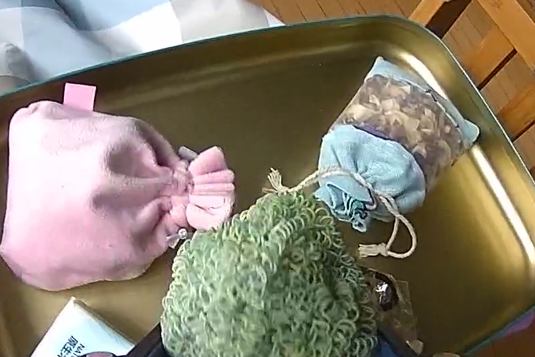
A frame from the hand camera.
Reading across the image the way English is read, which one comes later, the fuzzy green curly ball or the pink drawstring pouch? the fuzzy green curly ball
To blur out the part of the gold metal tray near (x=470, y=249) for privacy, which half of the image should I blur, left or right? right
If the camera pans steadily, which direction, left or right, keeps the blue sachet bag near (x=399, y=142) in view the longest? right
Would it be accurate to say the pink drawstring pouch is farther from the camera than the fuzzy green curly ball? yes
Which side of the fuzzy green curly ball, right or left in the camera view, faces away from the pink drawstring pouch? right
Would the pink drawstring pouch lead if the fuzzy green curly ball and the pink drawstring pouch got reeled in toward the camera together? no
